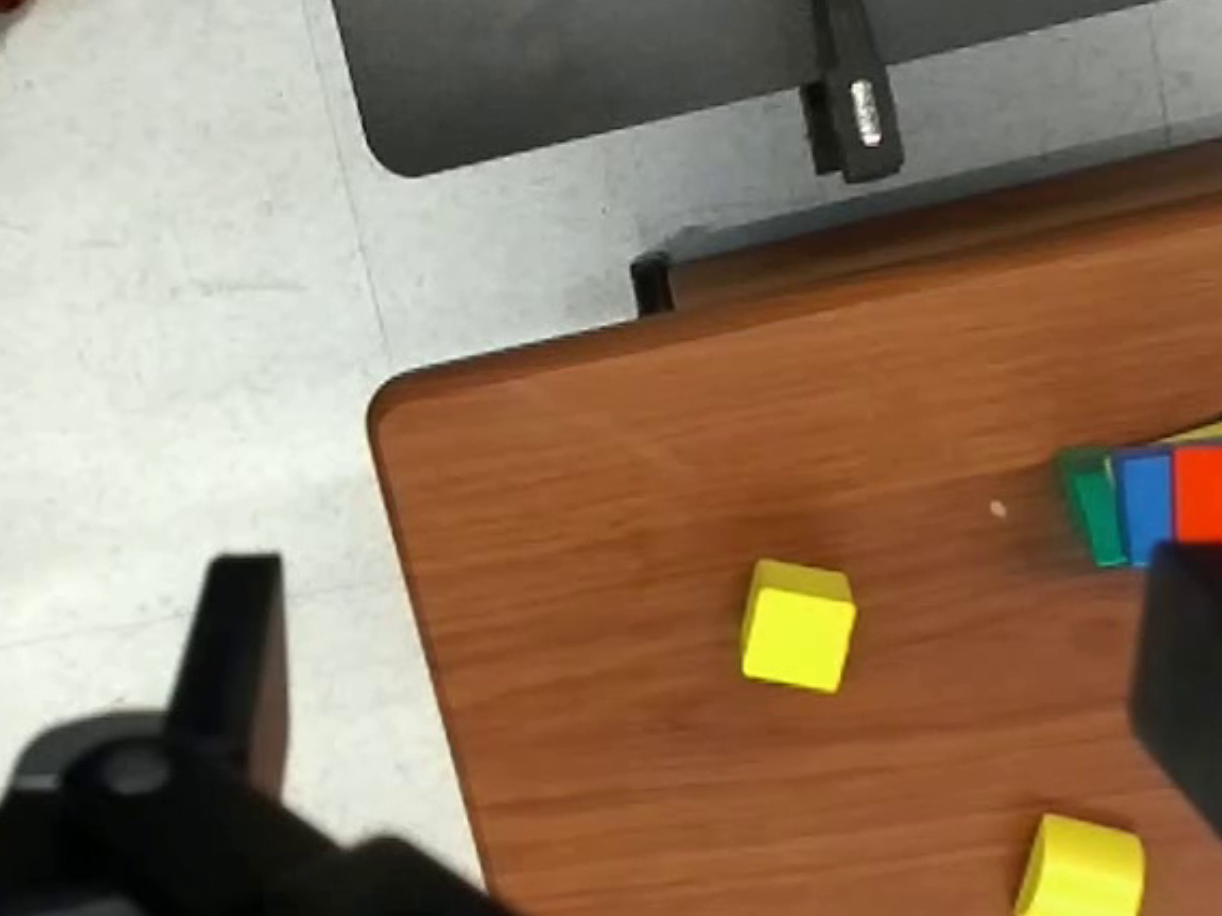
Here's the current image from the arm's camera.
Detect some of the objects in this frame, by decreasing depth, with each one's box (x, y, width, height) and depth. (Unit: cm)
- yellow cube: [741, 558, 115, 134], 49.3 cm
- green block: [1054, 446, 73, 123], 46.1 cm

